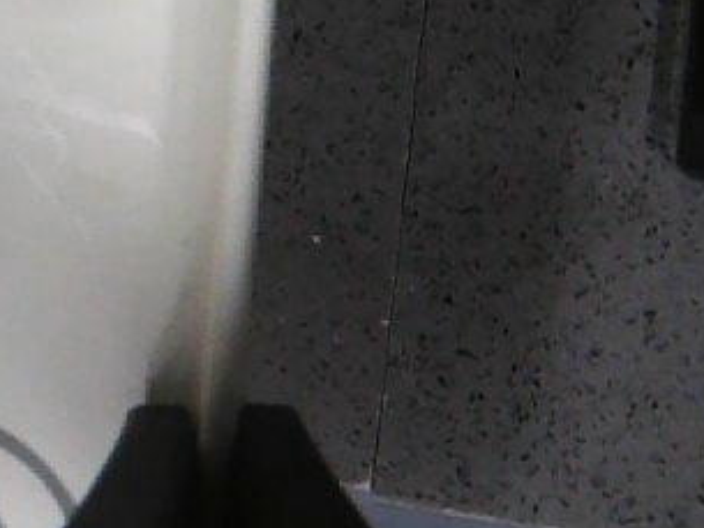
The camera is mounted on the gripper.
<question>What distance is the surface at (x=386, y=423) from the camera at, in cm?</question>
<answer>28.4</answer>
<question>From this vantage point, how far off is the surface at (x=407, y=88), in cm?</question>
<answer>28.5</answer>
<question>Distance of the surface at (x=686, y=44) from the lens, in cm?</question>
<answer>27.8</answer>
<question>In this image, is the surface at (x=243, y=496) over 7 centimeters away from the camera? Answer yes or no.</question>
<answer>Yes</answer>
